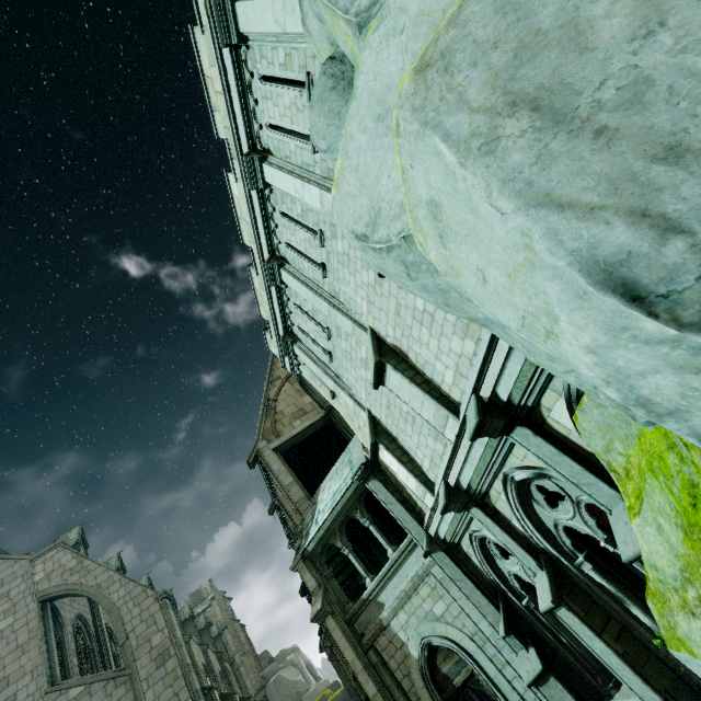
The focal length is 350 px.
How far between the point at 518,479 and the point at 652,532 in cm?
348

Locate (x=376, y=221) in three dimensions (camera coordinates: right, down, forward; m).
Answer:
(0.29, -1.47, 4.02)

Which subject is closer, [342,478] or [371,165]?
[371,165]

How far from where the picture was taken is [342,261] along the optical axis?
8.90 m

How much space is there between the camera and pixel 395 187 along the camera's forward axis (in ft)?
11.9

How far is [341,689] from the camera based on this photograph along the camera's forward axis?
40.4 meters

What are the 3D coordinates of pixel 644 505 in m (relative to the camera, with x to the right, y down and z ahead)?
(3.03, 1.60, 3.61)

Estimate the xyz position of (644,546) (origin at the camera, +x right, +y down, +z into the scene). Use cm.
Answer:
(309, 205, 368)

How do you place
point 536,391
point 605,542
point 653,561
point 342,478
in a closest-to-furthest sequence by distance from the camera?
point 653,561 → point 536,391 → point 605,542 → point 342,478

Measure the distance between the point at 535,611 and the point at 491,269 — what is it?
423 inches

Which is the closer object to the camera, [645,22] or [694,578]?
[645,22]

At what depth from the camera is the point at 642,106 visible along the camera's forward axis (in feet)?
4.30

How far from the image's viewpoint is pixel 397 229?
3.72 meters

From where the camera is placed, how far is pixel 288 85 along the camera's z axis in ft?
25.3

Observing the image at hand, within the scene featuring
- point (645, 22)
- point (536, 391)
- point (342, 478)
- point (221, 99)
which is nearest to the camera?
point (645, 22)

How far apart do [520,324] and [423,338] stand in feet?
17.9

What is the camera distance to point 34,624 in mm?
16531

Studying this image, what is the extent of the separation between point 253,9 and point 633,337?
9338mm

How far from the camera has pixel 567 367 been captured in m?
3.82

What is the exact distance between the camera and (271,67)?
7.78 m

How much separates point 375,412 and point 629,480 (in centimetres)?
734

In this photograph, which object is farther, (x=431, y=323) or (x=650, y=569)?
(x=431, y=323)

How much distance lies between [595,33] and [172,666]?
22.3 m
